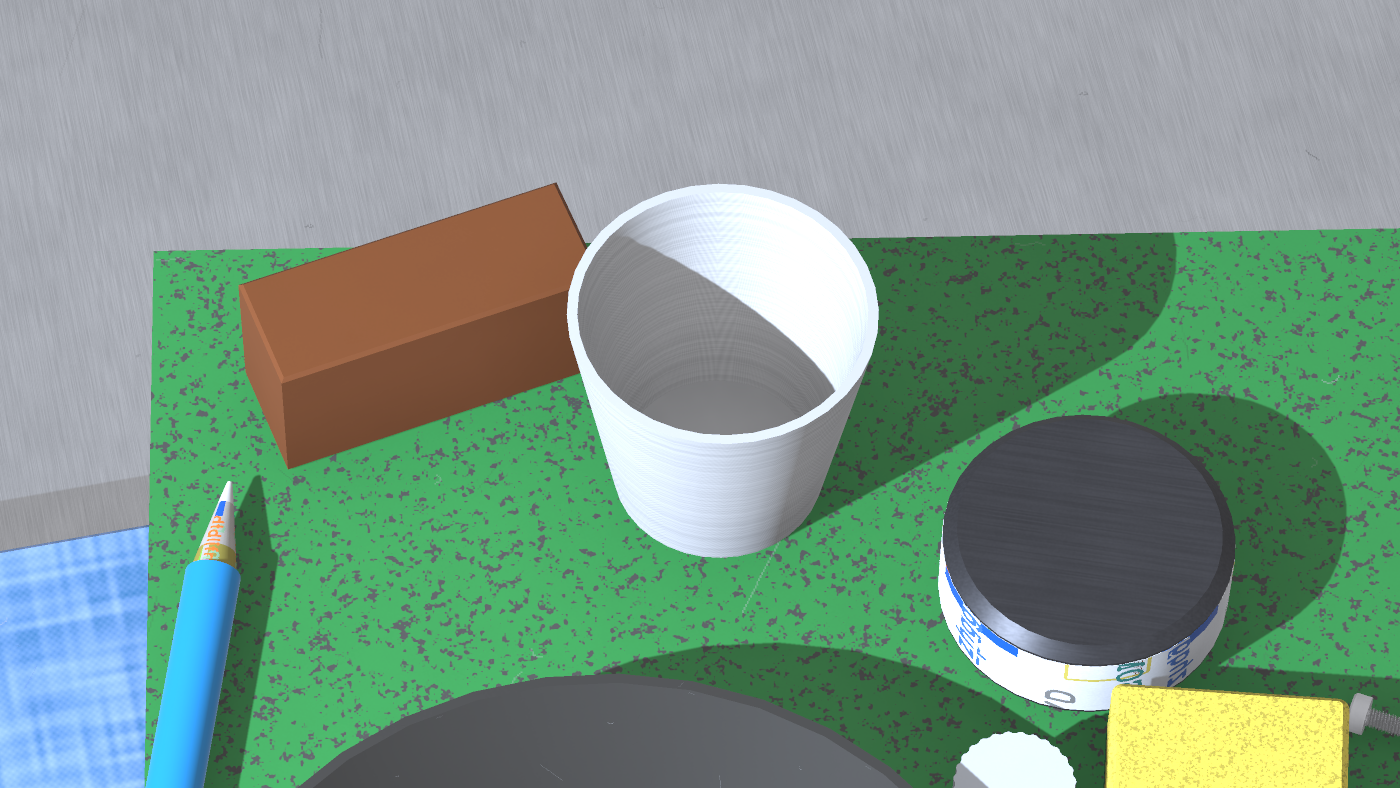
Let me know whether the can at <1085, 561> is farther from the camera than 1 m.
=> yes
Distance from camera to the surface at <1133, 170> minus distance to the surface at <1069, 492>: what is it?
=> About 1.10 m further away.
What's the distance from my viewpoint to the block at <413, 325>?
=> Approximately 1.89 m.
